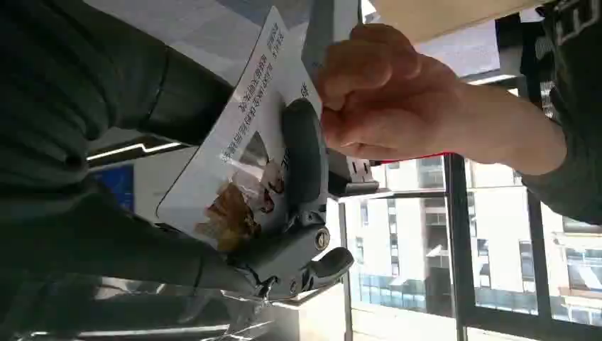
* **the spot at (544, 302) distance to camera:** 2.67 m
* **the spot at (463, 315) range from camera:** 3.04 m
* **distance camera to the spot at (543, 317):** 2.66 m
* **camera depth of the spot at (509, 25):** 0.74 m
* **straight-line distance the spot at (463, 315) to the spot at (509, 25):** 3.11 m
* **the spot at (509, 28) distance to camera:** 0.74 m
